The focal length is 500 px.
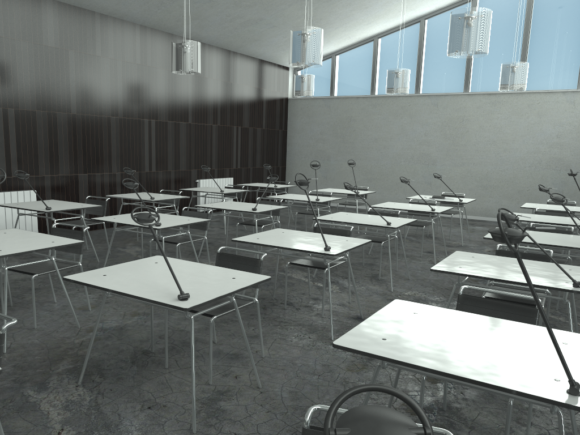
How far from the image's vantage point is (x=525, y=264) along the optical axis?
10.9 feet

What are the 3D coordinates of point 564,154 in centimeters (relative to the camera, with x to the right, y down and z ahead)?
(511, -116, 934)

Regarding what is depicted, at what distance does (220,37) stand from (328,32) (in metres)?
2.35

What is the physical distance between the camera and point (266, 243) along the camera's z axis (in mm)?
3776

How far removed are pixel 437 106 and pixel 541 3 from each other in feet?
8.59

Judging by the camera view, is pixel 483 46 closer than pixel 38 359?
No

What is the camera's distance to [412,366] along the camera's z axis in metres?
1.75

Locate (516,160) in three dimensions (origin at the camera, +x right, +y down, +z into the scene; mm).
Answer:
(4410, -1118, 9765)

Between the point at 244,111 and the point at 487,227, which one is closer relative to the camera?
the point at 487,227

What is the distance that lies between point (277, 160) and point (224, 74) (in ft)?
8.90

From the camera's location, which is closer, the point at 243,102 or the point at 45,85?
the point at 45,85

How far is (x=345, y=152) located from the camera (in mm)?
11606

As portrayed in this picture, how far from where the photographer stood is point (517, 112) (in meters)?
9.68

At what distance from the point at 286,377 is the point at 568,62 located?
9.07 meters

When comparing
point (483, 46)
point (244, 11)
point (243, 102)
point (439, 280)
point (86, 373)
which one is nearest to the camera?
point (86, 373)

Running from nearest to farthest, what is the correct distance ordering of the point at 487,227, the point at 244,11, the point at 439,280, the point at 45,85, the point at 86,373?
the point at 86,373, the point at 439,280, the point at 45,85, the point at 244,11, the point at 487,227

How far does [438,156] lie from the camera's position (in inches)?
415

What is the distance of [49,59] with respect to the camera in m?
6.89

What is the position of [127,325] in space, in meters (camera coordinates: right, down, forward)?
(-1.24, 0.82, 3.83)

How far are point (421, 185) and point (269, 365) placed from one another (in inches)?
326

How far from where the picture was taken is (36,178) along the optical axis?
6.88 metres

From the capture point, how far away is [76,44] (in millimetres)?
7222

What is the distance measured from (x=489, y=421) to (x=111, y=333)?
8.44ft
